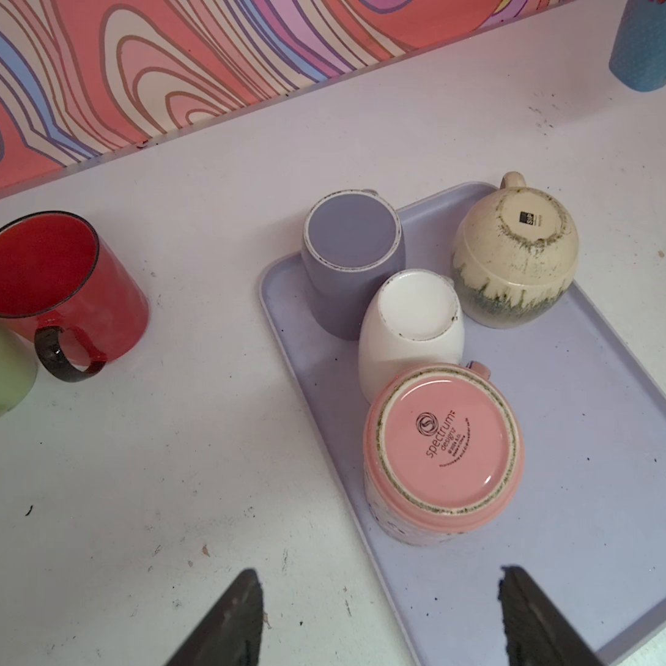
<question>Tell me the horizontal and vertical moves to align the end effector with the lavender mug at (350,234). (Unit: cm) Leave out the unit. Positive means left and up.</question>
<answer>(+2.0, +2.9)</answer>
<question>Left of the end effector or right of it, where's the white mug at (411,318)?</question>
<answer>right</answer>
<question>how far left right up down to get on the cream mug at (515,248)
(Unit: cm) Leave out the unit. Count left and up as positive.</question>
<answer>(-10.1, +2.1)</answer>
<question>Left or right: which way must the jaws travel to line up with the pink mug at (446,445)?</question>
<answer>right</answer>
<question>Straight-line distance, gripper fingertips to the red mug at (58,280)? (Unit: cm) Leave out the unit.</question>
<answer>39.1</answer>
